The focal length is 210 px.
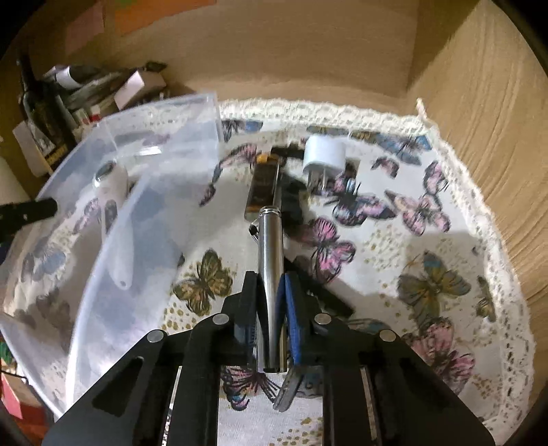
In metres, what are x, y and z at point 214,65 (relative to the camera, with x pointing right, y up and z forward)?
(-0.093, 0.278, 0.275)

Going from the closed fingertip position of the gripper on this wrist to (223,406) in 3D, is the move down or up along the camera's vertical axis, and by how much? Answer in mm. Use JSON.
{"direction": "down", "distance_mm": 70}

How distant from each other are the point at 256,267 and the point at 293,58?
1.056 feet

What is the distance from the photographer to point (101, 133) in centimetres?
18.2

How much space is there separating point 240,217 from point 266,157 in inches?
3.00

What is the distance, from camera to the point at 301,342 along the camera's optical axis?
2.60 inches

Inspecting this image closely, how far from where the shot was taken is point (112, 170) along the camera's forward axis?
167 millimetres

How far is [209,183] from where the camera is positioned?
201mm

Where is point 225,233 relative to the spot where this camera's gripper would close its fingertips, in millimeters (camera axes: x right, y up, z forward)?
(-35, 33, 36)

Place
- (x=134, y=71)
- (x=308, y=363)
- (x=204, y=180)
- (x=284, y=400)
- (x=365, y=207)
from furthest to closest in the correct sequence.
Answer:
(x=134, y=71), (x=204, y=180), (x=365, y=207), (x=284, y=400), (x=308, y=363)

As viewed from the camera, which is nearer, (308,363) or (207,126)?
(308,363)

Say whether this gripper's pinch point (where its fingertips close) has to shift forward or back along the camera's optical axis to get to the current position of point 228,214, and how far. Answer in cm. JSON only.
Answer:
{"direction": "forward", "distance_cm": 4.8}

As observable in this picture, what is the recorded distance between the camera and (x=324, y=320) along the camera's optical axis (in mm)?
75

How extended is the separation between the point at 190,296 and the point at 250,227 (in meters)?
0.069

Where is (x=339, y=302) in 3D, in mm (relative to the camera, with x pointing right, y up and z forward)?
(47, -49, 129)

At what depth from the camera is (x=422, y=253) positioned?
14.5 cm

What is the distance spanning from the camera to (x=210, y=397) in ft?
0.138

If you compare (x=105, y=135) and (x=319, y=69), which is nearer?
(x=105, y=135)

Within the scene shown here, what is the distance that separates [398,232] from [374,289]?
0.060 m

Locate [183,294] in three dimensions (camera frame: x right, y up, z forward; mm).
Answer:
(-59, -46, 135)

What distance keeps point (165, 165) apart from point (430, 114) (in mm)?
312

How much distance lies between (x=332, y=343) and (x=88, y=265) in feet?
0.703

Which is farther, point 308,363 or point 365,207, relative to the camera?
point 365,207

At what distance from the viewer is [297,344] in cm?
6.6

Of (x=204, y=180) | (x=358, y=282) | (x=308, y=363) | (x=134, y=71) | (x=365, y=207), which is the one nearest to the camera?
(x=308, y=363)

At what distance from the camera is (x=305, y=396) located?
0.094 m

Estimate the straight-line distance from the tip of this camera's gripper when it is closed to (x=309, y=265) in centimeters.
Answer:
3.5
